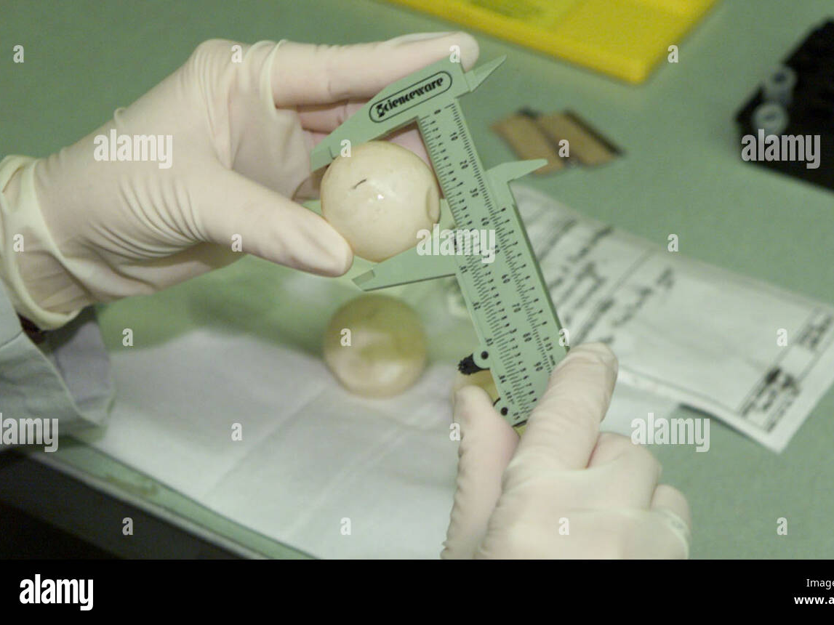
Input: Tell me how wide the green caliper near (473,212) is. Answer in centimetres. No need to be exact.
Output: Approximately 8 centimetres.
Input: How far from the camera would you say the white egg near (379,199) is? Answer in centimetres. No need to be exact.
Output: Approximately 59 centimetres.
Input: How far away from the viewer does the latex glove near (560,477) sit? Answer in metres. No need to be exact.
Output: Approximately 0.56 metres.
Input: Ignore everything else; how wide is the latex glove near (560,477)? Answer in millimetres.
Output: Approximately 81 millimetres.
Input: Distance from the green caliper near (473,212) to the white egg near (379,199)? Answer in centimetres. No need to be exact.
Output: Approximately 3 centimetres.
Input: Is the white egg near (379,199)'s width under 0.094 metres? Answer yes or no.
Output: Yes.
